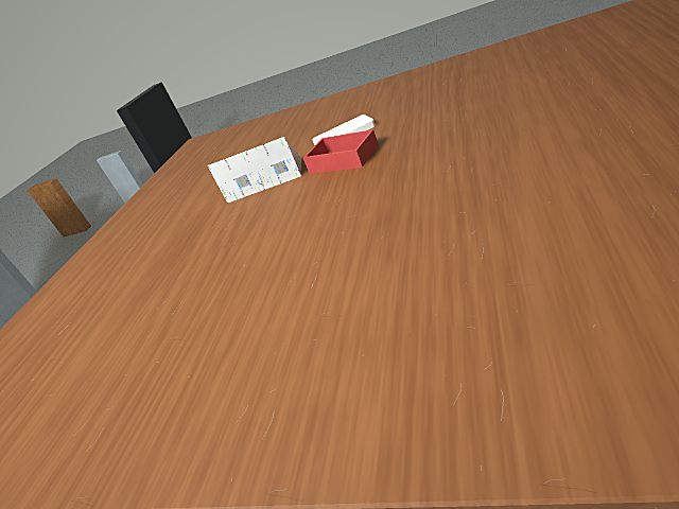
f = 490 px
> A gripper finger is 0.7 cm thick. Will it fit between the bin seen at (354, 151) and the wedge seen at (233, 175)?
yes
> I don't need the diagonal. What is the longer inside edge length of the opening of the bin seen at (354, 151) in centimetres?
7.9 cm
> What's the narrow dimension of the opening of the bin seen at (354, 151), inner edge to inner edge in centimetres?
5.4 cm
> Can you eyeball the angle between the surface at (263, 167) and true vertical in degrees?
0 deg
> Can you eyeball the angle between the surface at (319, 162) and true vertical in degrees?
0 deg
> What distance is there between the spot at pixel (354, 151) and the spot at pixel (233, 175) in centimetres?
17.6 cm
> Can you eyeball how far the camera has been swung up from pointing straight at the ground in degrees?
59 deg
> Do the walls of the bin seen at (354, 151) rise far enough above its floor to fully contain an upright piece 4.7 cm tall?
no
